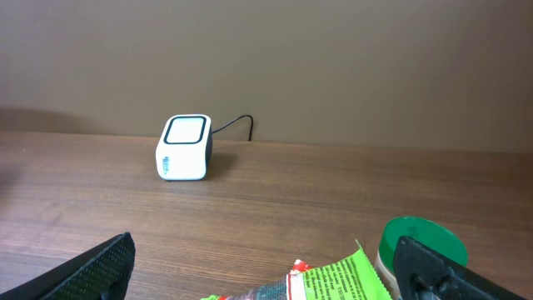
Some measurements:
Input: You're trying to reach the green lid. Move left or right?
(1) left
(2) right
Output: (2) right
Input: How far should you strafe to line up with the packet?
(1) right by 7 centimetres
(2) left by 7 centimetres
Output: (1) right by 7 centimetres
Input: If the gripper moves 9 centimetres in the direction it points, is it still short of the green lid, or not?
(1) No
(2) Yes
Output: (2) Yes
